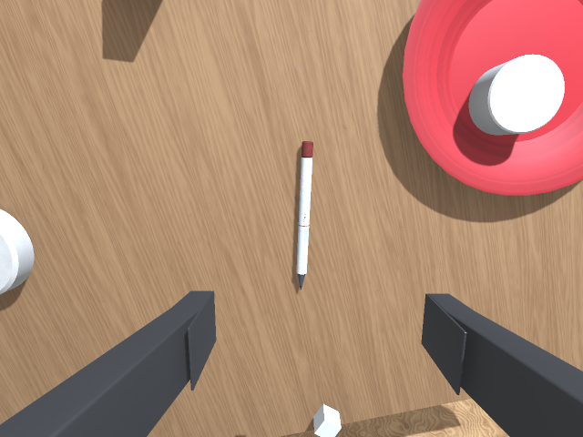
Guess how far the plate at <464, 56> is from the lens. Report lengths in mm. The camera is 246 millimetres from the plate at <464, 56>.
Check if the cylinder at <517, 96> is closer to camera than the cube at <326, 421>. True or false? true
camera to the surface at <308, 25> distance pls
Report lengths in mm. I'd estimate 247 millimetres.
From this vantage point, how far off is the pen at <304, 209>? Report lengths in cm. Its depth is about 27 centimetres.
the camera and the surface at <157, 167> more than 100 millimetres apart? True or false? true
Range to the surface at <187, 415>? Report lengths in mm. About 338 millimetres from the camera.
